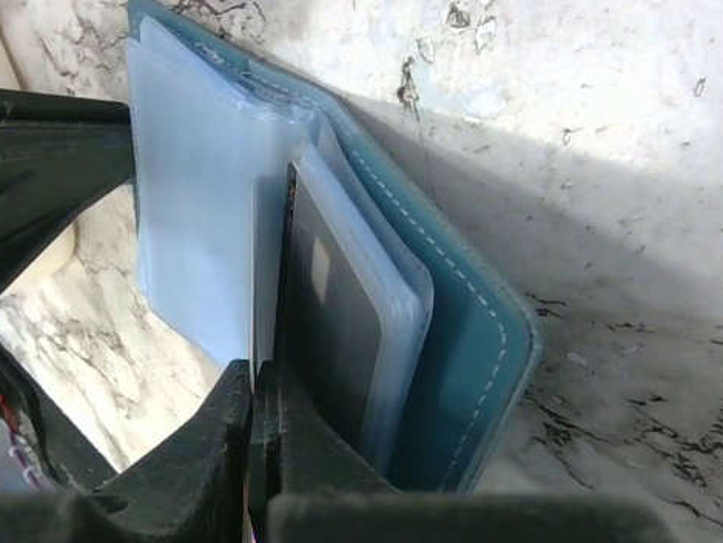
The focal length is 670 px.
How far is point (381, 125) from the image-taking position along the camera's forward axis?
0.446ft

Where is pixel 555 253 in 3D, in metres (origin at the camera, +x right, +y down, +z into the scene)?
(0.033, -0.003, 0.118)

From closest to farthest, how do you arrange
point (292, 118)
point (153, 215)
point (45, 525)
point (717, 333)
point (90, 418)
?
point (45, 525) → point (717, 333) → point (292, 118) → point (153, 215) → point (90, 418)

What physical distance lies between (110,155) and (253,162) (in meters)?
0.059

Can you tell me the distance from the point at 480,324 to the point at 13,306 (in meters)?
0.419

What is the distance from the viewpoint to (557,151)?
111 millimetres

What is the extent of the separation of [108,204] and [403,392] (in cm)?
18.2

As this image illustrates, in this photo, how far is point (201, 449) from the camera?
0.090 meters

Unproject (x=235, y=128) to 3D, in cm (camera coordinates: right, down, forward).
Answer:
(-2.9, -3.2, 15.0)

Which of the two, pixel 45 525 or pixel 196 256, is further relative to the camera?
pixel 196 256

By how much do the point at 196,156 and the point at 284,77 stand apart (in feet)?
0.112

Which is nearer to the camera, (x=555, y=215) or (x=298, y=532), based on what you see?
(x=298, y=532)

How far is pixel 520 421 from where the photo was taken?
13.7cm

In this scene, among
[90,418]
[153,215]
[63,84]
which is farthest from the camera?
[90,418]

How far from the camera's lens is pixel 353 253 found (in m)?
0.118

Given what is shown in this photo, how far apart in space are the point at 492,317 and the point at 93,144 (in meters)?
0.129

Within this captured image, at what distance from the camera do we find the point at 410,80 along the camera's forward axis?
12.7cm

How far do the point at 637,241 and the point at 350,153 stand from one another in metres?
0.056

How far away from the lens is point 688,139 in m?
0.097

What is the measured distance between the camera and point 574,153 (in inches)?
4.31

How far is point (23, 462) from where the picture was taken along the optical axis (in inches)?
23.87

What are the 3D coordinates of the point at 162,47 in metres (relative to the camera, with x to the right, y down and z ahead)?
(-0.051, -0.057, 0.166)

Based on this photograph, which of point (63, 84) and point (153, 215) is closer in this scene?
point (153, 215)
